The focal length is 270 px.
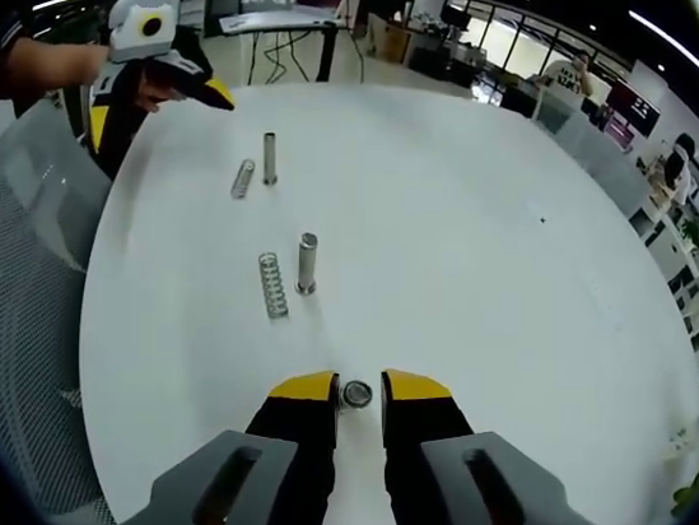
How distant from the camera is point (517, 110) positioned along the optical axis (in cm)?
293.4

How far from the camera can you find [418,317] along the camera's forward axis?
213 millimetres

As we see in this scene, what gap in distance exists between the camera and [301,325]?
0.634 feet

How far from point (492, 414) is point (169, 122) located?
23.18 inches

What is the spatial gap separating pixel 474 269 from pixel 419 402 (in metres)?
0.211

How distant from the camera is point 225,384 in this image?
156 mm

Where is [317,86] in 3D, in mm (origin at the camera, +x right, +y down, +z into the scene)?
(-72, -394, 508)

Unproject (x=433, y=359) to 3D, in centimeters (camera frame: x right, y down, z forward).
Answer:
(6.5, 7.6, 19.3)

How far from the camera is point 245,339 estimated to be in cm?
17.8

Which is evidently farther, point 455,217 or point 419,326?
point 455,217

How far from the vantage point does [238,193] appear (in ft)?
0.850

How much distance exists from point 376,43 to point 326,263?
509.5cm

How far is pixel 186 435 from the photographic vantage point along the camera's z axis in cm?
12.7

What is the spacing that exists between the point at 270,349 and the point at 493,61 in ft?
19.085

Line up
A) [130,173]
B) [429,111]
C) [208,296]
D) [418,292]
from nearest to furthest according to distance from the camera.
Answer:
[208,296]
[418,292]
[130,173]
[429,111]

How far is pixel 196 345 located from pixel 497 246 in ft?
1.050

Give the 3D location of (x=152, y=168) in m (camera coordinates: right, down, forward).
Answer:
(-0.260, -0.122, 0.269)

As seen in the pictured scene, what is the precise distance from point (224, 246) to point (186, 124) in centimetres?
29.4

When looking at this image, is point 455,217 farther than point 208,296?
Yes

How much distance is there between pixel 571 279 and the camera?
28.2cm

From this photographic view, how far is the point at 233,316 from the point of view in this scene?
0.612ft

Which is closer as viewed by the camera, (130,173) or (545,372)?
(545,372)

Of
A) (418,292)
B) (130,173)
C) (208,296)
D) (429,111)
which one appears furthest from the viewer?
(429,111)
